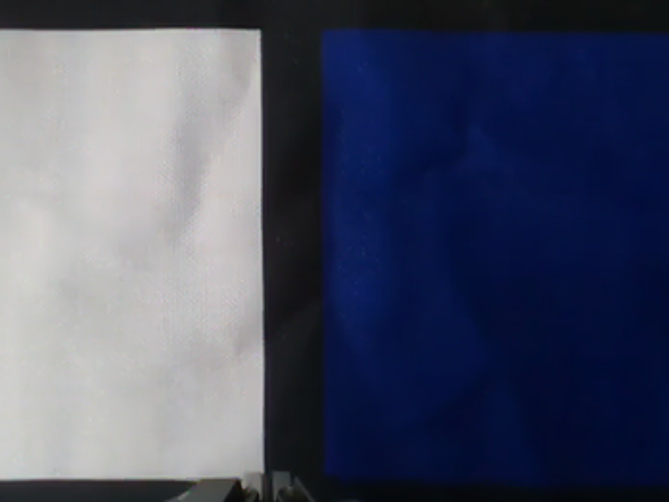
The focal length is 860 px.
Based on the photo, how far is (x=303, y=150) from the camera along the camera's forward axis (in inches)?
11.74

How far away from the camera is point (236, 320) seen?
300mm

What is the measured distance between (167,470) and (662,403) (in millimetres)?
175

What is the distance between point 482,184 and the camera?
30.3 centimetres

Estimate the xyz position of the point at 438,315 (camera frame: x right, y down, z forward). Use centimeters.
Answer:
(3.6, 2.2, 30.5)

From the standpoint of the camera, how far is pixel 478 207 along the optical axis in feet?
0.995

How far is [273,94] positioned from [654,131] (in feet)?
0.431

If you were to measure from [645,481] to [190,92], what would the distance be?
0.209 m

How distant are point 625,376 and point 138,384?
0.170m

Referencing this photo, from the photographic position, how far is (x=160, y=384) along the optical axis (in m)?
0.300

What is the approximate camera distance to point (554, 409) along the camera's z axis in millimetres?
309

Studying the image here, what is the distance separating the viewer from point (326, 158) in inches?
11.77

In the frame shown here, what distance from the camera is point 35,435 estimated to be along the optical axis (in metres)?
0.298

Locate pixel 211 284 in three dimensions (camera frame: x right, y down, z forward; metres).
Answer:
(-0.043, 0.012, 0.299)

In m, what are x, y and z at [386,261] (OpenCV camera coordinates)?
(0.018, 0.004, 0.303)

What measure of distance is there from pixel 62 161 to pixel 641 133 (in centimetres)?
19.9

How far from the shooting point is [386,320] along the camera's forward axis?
0.304 metres

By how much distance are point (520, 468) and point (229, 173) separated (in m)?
0.145
